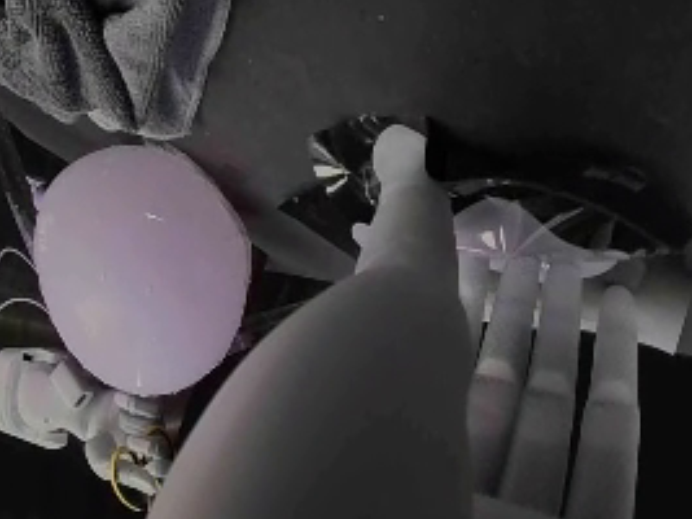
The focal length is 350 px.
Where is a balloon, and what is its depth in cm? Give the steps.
Position in the image: (141, 260)
Endpoints: (88, 155), (200, 378)
Size in pixels = √((200 - 88)² + (378 - 155)²) = 250 px
Actual size ≈ 16.2 cm
Depth = focal length · actual size / size in pixels = 350 · 16.2 / 250 = 22.7 cm
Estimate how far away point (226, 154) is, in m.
0.208
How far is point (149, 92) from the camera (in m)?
0.110
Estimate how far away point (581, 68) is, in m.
0.072
